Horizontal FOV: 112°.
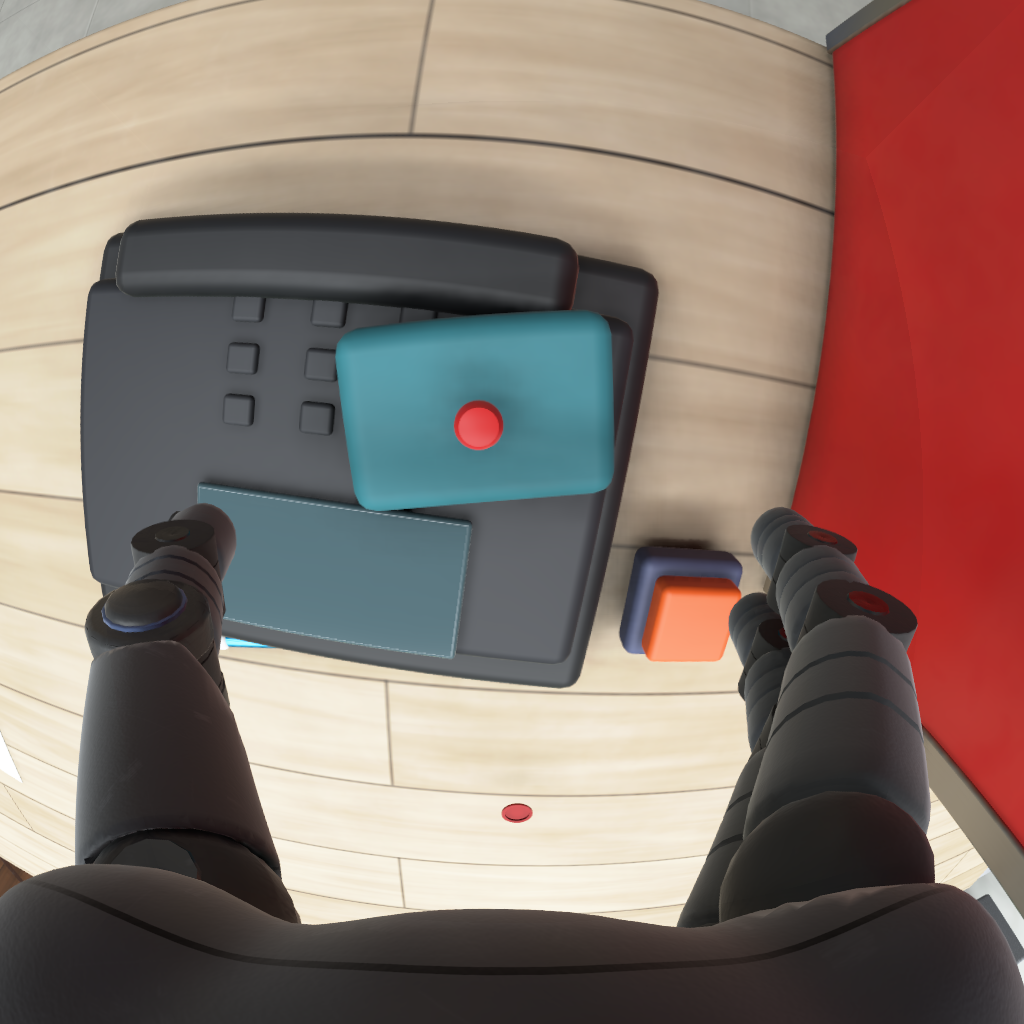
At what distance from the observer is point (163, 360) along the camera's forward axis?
260mm

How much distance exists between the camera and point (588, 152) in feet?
0.95

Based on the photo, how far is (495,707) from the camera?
0.43 metres

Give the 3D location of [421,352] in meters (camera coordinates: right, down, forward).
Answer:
(-0.040, -0.070, 0.220)

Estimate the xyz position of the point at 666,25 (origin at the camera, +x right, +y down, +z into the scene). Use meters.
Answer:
(0.112, -0.354, 0.252)

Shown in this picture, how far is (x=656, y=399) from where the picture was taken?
0.35 meters

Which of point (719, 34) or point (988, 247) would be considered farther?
point (719, 34)

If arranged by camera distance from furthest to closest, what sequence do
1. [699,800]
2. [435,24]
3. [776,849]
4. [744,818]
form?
1. [699,800]
2. [435,24]
3. [744,818]
4. [776,849]

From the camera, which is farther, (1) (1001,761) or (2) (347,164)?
(2) (347,164)

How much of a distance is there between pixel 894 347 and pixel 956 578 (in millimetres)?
145

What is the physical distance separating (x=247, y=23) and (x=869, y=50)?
45.9 cm

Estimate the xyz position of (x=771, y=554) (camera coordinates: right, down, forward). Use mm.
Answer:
(73, 12, 135)

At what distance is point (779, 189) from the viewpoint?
0.30 m

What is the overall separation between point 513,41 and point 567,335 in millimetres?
251

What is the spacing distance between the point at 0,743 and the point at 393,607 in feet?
2.63

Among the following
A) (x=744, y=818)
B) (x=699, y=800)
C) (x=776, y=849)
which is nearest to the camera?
(x=776, y=849)

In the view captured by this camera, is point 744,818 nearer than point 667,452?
Yes

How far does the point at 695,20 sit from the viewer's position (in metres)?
0.25

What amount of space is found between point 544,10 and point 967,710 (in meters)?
0.50

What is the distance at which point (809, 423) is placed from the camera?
0.35 m

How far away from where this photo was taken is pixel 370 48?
0.839 feet

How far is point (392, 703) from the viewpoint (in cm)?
43.0

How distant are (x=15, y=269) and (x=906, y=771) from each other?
1.976 feet
